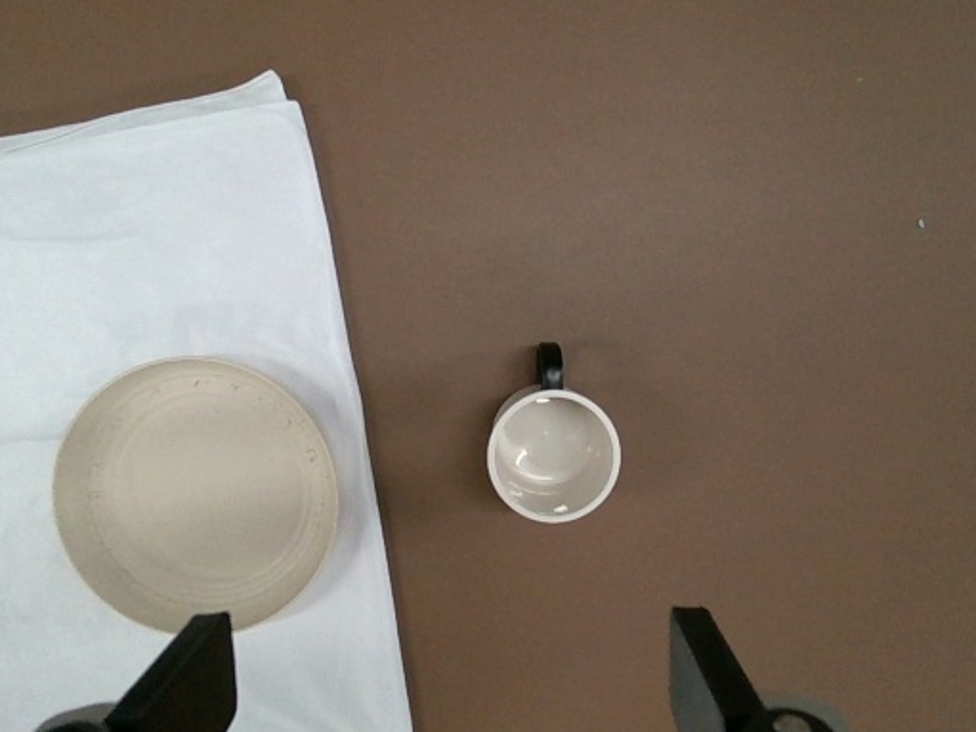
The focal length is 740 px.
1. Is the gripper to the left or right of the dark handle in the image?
left
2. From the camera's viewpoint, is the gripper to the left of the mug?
yes
